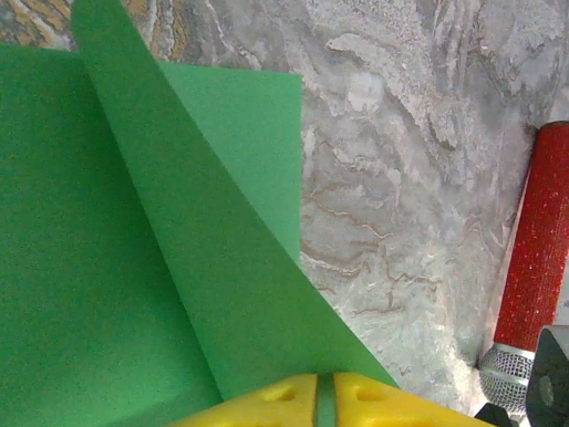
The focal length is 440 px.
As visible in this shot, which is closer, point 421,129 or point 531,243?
point 421,129

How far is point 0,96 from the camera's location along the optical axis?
3.18 inches

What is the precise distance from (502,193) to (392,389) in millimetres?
273

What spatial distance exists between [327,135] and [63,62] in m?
0.09

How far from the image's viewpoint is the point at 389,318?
0.676 ft

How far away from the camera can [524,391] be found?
11.38 inches

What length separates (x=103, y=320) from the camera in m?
0.11

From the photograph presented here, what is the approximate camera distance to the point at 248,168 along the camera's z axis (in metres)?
0.13

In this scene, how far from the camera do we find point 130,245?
0.11m

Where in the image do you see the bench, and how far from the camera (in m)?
(401, 189), 0.196 m

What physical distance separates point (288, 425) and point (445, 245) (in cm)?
20.0

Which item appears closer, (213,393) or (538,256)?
(213,393)

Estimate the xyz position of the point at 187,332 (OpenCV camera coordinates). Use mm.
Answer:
(-27, 33, 121)

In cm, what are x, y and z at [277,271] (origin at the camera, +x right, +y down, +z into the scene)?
(-0.1, 1.1, 8.5)

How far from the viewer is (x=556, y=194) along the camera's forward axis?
1.048ft

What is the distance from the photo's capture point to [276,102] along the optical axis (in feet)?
0.43

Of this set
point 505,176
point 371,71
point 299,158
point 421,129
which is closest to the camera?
point 299,158

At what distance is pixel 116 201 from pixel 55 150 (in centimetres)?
1.6
